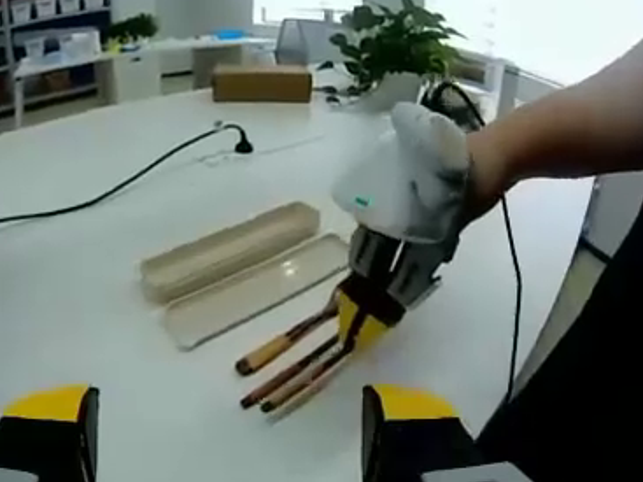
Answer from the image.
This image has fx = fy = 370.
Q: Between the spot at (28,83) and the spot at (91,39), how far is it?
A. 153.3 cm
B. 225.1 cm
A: A
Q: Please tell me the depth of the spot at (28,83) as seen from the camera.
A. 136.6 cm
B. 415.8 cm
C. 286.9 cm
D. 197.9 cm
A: C
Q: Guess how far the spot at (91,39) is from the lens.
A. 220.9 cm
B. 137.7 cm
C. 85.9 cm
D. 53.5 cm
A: A
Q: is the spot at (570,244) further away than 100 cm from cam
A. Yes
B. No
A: B
